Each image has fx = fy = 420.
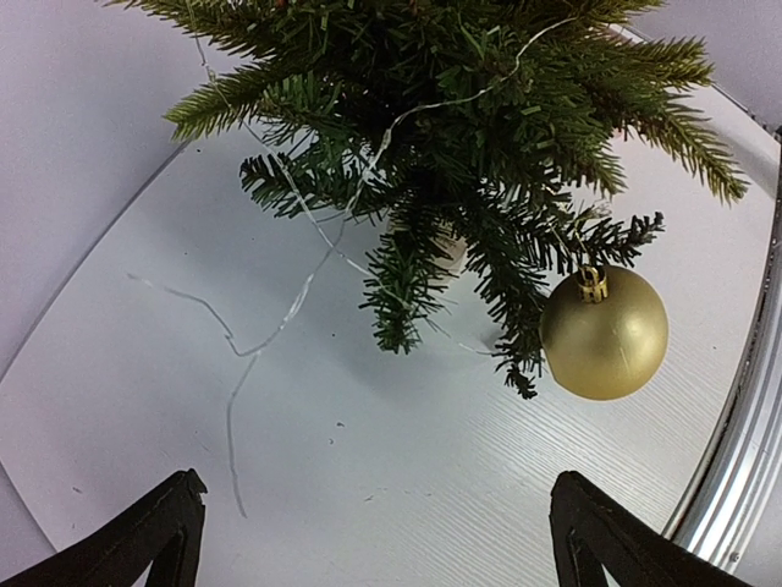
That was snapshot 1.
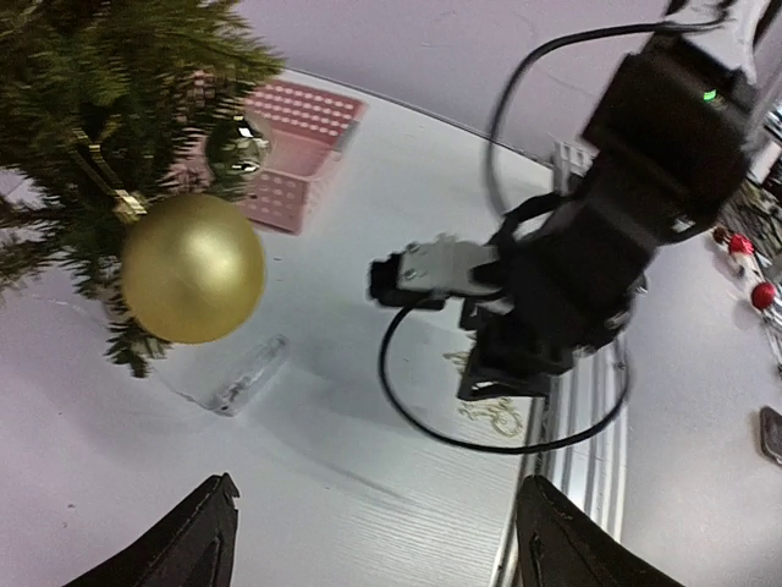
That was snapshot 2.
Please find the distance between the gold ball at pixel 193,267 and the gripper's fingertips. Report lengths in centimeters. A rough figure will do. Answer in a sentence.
The gap between the jaw tips and the gold ball at pixel 193,267 is about 9 centimetres.
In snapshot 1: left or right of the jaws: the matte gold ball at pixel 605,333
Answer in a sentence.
In the photo, the matte gold ball at pixel 605,333 is found to the right of the gripper.
